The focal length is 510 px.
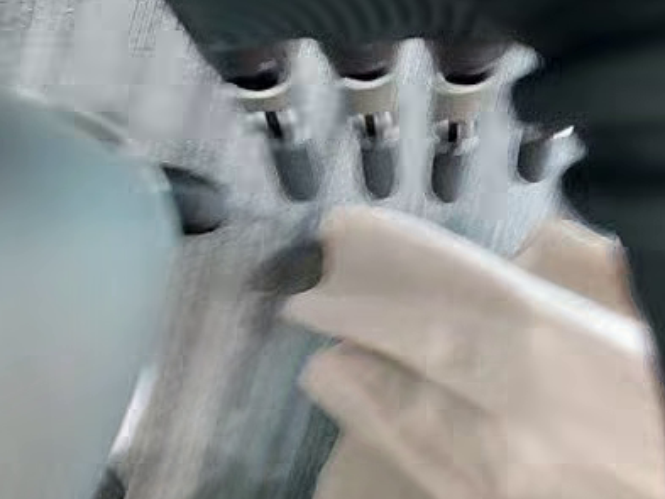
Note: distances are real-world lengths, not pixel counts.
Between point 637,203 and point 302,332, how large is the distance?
0.58 metres

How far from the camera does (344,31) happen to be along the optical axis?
0.09 metres

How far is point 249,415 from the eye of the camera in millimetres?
628

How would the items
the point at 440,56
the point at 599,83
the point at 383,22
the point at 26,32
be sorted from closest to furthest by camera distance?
the point at 599,83, the point at 383,22, the point at 440,56, the point at 26,32

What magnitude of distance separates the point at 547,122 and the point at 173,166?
55.0 centimetres

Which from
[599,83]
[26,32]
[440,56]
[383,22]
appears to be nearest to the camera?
[599,83]

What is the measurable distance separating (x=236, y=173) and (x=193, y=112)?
0.08m

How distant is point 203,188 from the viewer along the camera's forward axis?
566mm

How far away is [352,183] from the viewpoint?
23.95 inches

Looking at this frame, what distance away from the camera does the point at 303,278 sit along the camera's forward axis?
0.62 meters

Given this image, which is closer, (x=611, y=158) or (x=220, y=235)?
(x=611, y=158)

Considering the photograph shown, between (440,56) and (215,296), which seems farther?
(215,296)

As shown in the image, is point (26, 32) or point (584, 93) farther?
point (26, 32)

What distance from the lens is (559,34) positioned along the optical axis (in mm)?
59

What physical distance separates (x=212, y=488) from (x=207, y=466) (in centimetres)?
2.8

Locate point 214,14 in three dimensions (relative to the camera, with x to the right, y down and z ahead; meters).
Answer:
(-0.020, -0.042, 0.094)

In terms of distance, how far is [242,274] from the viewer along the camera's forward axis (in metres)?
0.60

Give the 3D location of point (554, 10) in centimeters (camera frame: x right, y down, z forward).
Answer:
(2.6, -2.8, 5.7)

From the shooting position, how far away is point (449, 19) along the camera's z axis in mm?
81

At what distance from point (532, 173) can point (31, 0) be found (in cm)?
55.2

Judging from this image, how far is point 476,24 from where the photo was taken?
0.08 m

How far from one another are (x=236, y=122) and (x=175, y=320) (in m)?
0.23

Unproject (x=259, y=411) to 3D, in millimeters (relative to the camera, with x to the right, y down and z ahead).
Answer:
(-82, 190, 629)
